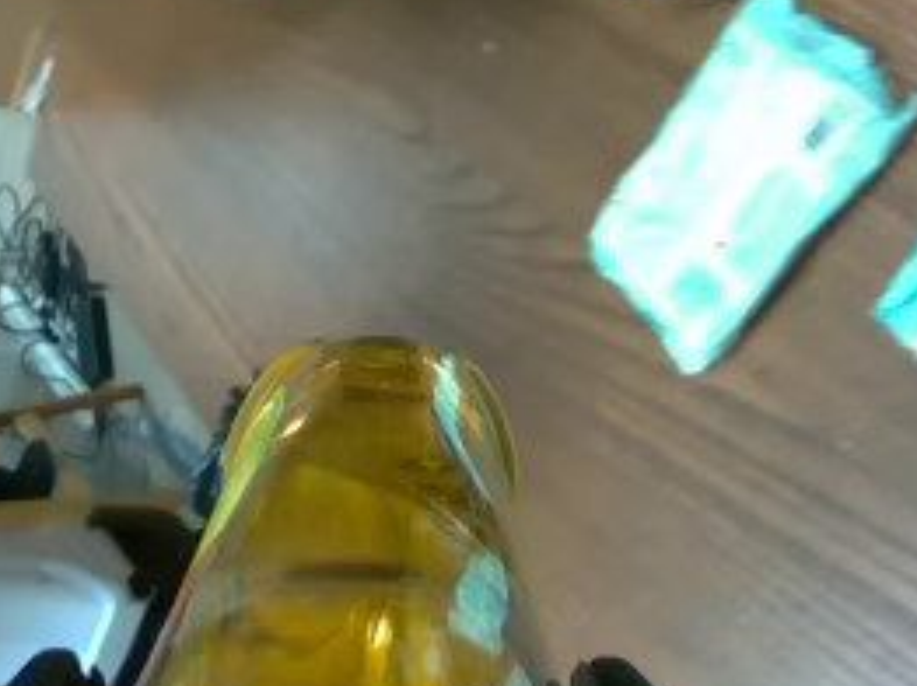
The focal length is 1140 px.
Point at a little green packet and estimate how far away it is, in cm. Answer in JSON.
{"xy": [785, 127], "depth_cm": 40.3}
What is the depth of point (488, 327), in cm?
55.2
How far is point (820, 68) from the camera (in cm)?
39.6
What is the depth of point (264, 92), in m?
0.708
